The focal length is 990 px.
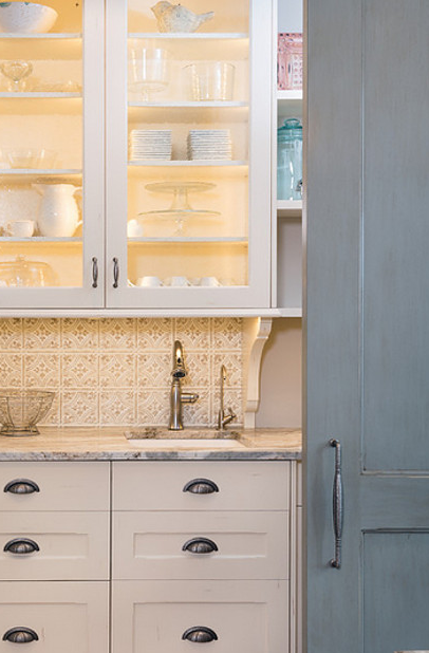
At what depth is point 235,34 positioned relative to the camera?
350 centimetres

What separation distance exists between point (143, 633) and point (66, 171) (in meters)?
1.59

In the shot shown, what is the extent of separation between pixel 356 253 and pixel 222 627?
1.47 metres

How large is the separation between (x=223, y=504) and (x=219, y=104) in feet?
4.53

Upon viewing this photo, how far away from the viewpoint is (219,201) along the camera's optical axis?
3505mm

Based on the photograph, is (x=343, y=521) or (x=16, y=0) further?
(x=16, y=0)

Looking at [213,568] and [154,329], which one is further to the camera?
[154,329]

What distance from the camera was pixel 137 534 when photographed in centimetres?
320

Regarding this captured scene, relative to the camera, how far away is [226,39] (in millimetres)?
3500

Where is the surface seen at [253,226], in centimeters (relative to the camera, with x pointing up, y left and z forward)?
(34, -13, 344)

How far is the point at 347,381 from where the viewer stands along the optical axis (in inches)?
92.0

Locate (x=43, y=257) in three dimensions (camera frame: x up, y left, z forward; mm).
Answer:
(240, 594, 3464)

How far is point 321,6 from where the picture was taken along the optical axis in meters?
2.37

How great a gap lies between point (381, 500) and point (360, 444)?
143mm

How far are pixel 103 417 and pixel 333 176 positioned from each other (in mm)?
1734

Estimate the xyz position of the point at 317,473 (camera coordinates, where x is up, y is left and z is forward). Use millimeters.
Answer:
(-349, -244, 2321)

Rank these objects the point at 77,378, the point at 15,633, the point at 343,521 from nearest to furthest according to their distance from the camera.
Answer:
1. the point at 343,521
2. the point at 15,633
3. the point at 77,378

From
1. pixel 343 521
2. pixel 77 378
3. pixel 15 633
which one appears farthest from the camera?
pixel 77 378

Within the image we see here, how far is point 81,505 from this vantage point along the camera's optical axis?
10.5 ft

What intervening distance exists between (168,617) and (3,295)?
123cm

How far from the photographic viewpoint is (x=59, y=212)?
346cm

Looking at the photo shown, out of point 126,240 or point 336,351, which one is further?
point 126,240

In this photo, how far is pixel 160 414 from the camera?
3.79m
